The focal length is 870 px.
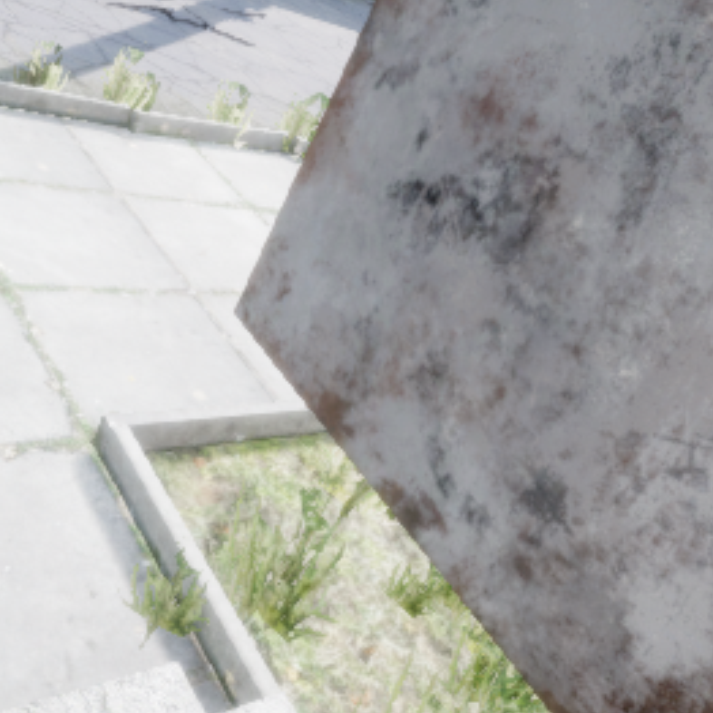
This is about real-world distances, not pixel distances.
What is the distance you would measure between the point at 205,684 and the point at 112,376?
1427 mm

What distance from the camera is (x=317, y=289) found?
1732mm

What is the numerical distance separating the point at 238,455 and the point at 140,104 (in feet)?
11.5

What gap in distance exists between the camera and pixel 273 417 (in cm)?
362

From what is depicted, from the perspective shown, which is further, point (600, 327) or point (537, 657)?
point (537, 657)

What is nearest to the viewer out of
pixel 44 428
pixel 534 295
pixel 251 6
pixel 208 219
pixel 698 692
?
pixel 698 692

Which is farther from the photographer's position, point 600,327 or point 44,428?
point 44,428

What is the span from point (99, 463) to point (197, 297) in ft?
4.82

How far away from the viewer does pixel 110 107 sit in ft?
18.7

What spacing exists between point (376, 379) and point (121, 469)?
1.70 meters

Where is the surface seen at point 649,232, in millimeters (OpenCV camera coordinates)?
(400, -176, 1244)

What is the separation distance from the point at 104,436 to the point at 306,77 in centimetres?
708

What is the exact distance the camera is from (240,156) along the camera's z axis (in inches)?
252

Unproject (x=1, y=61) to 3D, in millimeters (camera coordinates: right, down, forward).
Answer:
(-2525, -2096, 5852)

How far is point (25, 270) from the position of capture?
12.8 feet

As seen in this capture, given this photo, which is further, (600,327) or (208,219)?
(208,219)

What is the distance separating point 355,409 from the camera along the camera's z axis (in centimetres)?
166

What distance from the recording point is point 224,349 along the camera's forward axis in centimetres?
412

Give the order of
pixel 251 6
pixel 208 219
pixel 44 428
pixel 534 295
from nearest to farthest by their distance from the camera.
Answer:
1. pixel 534 295
2. pixel 44 428
3. pixel 208 219
4. pixel 251 6

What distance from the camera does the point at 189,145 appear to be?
6115 millimetres

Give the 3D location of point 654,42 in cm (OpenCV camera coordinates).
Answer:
(41, -44, 123)

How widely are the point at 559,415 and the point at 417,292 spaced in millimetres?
341

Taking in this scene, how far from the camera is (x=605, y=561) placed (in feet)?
4.29
